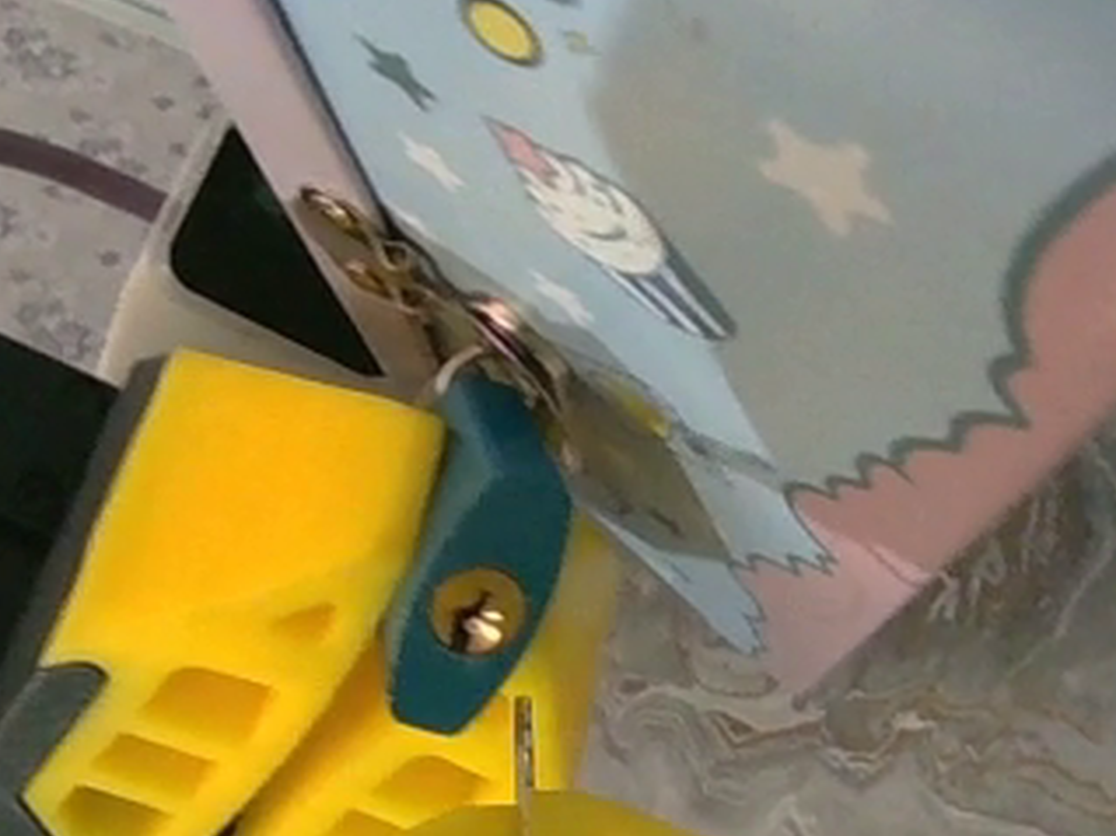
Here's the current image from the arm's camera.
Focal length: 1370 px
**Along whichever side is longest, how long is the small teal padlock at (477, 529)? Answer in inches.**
1.2 in

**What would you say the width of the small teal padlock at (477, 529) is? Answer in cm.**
1.2 cm

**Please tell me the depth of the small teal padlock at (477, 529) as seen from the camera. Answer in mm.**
116 mm

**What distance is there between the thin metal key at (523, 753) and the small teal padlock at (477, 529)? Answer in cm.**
2.1 cm

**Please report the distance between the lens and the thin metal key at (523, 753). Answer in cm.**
12.1 cm

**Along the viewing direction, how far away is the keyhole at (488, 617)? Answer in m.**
0.118 m

